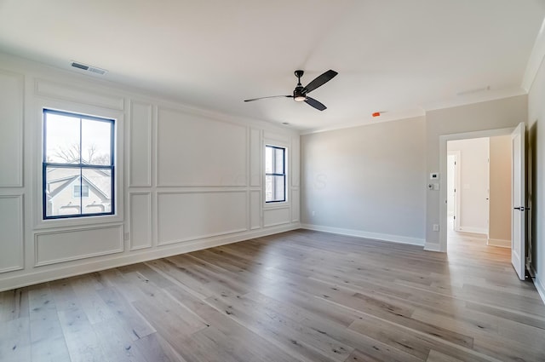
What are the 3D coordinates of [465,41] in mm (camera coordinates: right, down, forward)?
(2000, -1448, 2590)

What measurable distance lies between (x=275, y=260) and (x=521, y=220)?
339 cm

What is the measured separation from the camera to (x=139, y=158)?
4.04m

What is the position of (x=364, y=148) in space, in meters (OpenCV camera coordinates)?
(2.16, -0.76, 5.84)

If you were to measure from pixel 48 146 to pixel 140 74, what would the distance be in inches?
60.1

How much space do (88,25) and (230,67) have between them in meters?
1.47

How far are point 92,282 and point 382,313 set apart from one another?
135 inches

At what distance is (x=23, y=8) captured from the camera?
2143 millimetres

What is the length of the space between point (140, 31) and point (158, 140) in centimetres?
209

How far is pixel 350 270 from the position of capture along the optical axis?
142 inches

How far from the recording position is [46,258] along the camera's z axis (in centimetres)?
321

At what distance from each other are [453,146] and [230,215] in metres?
6.11

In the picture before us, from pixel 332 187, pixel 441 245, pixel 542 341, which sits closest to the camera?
pixel 542 341

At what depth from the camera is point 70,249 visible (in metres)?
3.39

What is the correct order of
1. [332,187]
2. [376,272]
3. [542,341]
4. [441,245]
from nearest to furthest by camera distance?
[542,341] → [376,272] → [441,245] → [332,187]

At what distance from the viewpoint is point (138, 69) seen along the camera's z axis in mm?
3244

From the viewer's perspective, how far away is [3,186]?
2939 millimetres

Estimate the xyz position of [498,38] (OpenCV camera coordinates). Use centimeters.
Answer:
(230, -145, 254)

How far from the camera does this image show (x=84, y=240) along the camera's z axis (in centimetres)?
352

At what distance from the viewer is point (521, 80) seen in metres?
3.56

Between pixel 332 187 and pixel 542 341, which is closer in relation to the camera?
pixel 542 341

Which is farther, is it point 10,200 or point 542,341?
point 10,200

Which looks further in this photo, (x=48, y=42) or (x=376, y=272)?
(x=376, y=272)
